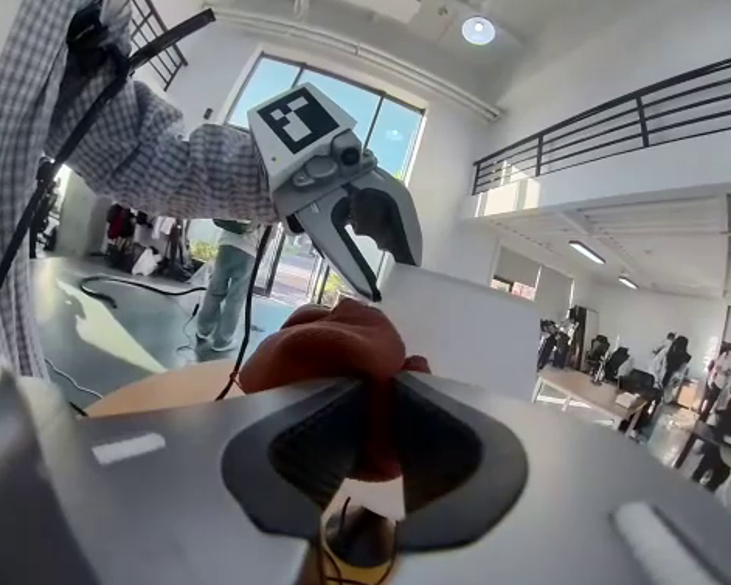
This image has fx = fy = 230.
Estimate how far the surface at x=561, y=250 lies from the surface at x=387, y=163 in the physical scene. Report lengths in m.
around 3.74 m

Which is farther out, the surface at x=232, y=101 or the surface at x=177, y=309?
the surface at x=232, y=101

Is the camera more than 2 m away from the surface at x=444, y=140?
yes

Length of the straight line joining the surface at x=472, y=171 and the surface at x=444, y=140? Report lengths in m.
around 0.78 m

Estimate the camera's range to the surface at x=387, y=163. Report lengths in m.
around 3.72 m

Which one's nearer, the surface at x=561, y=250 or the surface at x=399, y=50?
the surface at x=399, y=50

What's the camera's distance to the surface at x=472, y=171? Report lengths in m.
around 3.70 m

